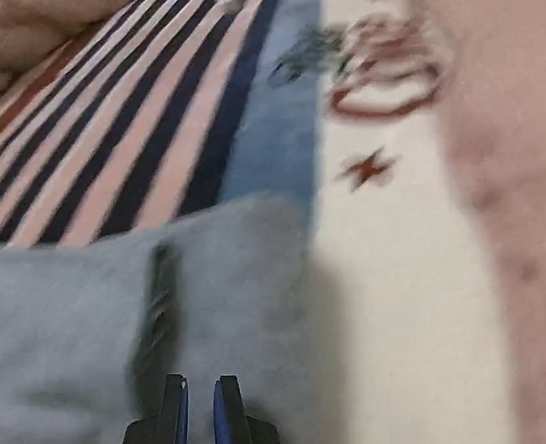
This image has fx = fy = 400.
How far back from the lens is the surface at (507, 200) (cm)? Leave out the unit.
18.6
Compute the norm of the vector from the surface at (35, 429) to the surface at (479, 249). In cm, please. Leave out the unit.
23.2
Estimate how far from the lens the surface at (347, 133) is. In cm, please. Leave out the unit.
29.6
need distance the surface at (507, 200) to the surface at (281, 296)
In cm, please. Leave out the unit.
13.3
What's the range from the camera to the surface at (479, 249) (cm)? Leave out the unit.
19.9
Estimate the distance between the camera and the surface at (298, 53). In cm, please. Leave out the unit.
41.2
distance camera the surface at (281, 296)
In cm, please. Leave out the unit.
15.2
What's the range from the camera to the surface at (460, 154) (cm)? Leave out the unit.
23.7
